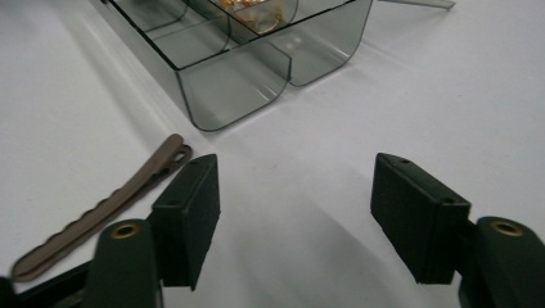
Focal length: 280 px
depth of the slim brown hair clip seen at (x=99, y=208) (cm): 11.9
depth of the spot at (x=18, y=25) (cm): 21.2
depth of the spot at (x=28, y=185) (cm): 12.8
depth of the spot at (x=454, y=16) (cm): 23.2
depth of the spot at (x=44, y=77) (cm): 17.5
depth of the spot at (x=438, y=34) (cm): 21.4
